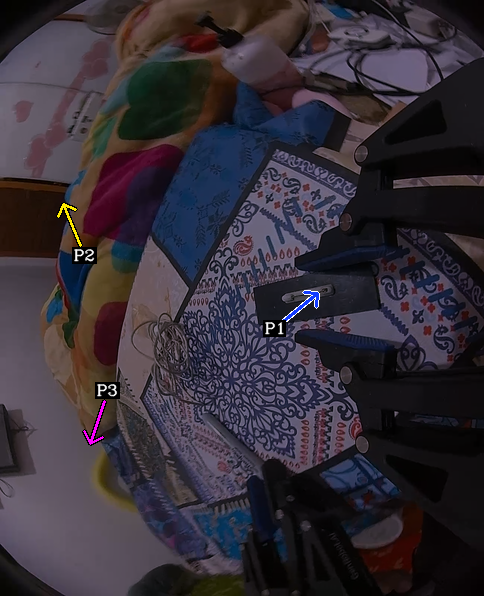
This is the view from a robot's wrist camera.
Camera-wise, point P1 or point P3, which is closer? point P1
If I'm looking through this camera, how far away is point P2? 164.8 cm
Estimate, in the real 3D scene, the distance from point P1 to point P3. 142.6 cm
